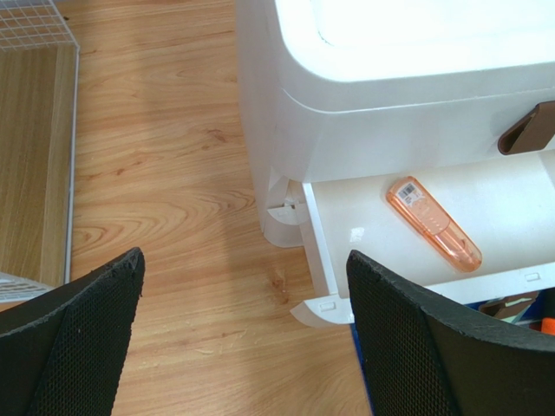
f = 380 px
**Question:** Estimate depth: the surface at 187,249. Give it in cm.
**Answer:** I'd say 37 cm.

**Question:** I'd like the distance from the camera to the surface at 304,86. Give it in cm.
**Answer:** I'd estimate 16 cm.

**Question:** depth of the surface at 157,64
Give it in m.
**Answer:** Around 0.45 m.

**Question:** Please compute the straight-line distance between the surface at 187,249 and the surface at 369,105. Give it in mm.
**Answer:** Somewhere around 256 mm.

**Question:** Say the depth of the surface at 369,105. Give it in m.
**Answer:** Around 0.17 m.

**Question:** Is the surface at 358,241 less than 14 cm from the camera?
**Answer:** no

